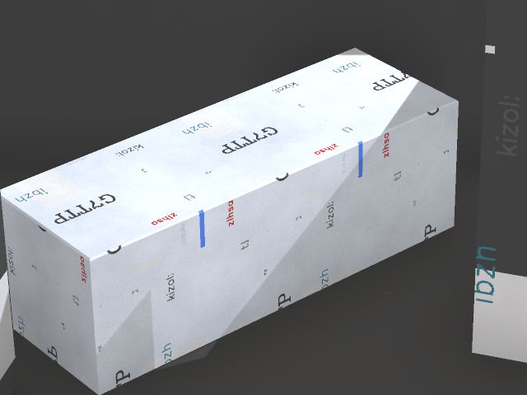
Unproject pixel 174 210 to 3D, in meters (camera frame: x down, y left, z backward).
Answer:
(0.005, 0.038, -0.880)

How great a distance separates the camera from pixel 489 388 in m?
0.885

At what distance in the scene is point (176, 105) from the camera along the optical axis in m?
1.029

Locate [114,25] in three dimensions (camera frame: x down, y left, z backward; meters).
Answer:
(-0.083, 0.072, -1.006)

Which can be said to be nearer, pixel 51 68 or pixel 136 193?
pixel 136 193

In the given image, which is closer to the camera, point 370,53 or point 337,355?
point 337,355

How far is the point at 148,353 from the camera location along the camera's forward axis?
893mm

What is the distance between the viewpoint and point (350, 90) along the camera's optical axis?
96.9 centimetres

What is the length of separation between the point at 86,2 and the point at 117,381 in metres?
0.206

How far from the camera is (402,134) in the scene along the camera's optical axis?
0.943 metres

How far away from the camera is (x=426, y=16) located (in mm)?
1002

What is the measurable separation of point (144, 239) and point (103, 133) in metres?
0.183

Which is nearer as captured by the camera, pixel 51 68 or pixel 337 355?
pixel 337 355

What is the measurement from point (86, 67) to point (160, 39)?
39mm

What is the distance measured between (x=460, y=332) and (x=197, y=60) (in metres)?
0.198

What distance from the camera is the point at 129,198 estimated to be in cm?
88.9

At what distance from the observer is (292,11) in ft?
3.286

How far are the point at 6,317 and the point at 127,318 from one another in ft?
0.165

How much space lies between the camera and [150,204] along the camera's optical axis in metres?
0.885

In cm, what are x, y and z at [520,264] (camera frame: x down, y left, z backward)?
(2.8, -10.7, -87.2)

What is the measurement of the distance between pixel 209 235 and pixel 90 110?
0.546 ft
